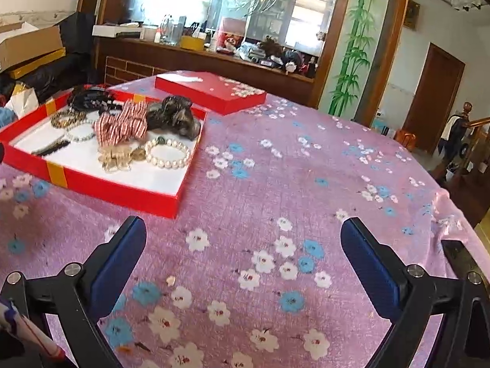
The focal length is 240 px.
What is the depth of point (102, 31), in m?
1.033
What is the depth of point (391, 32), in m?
0.774
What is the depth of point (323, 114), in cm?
79.9
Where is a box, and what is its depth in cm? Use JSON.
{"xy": [224, 96], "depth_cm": 55.9}
